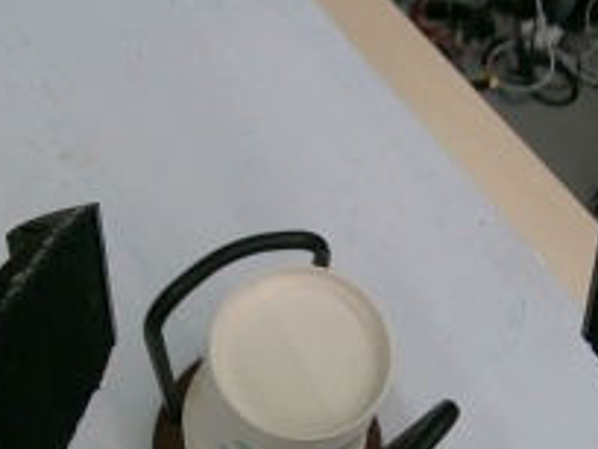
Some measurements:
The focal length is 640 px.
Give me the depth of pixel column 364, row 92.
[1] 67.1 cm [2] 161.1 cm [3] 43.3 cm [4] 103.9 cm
3
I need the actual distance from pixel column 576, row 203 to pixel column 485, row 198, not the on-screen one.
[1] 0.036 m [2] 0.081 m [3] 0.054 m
2
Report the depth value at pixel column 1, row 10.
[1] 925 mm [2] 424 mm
2
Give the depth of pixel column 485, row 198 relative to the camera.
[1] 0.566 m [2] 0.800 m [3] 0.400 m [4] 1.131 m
3
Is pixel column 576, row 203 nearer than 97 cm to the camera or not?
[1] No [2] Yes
2
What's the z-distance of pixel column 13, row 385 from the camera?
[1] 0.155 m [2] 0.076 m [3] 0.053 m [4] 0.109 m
2
